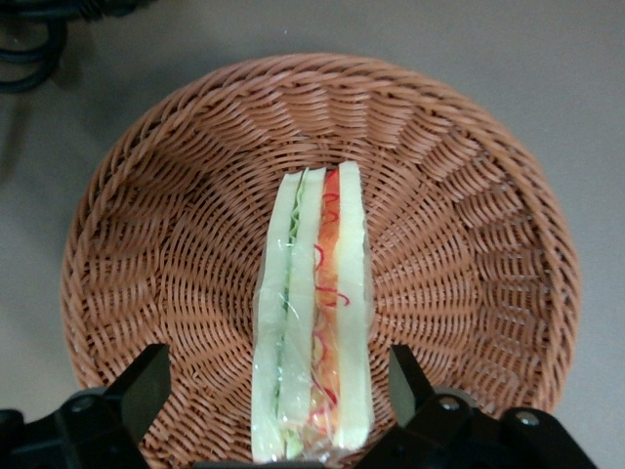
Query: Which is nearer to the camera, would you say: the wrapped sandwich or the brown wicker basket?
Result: the wrapped sandwich
